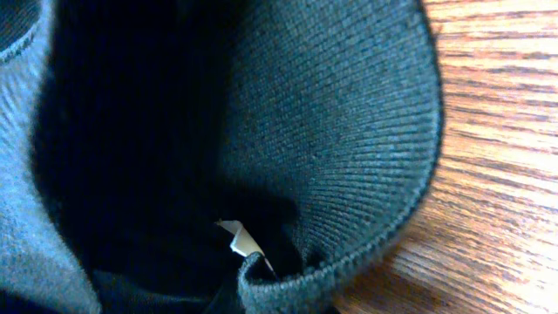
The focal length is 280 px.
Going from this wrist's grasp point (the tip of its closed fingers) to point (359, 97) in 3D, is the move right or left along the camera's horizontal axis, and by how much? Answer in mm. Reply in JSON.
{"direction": "right", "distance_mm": 22}

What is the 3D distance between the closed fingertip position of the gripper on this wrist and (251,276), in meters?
0.025

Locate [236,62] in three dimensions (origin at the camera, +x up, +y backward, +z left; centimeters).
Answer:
(3.0, -9.1, 1.3)

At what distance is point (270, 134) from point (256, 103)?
1.1 centimetres

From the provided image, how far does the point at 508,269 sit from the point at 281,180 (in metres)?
0.061

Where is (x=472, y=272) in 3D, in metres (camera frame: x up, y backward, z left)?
(-0.028, -0.066, -0.046)

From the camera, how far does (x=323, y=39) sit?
74 millimetres

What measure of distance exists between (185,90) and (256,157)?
0.118ft

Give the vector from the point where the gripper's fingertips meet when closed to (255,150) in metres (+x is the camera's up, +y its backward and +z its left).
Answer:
(0.037, -0.002, 0.007)

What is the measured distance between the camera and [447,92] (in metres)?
0.063

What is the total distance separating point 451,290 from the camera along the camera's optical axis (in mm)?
70

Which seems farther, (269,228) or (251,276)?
(269,228)

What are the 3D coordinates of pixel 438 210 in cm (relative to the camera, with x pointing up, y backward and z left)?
(-1.3, -6.8, -3.9)

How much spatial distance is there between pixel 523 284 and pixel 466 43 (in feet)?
0.176

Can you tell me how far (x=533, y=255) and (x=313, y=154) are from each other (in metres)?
0.055

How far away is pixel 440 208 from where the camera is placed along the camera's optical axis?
0.222 feet

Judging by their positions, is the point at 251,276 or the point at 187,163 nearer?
the point at 251,276

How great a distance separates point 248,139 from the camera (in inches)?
3.85

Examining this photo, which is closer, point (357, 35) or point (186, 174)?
point (357, 35)

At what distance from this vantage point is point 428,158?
0.217ft

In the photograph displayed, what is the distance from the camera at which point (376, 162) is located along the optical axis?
2.90 inches

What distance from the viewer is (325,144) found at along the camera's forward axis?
0.083m

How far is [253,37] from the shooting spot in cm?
8.5
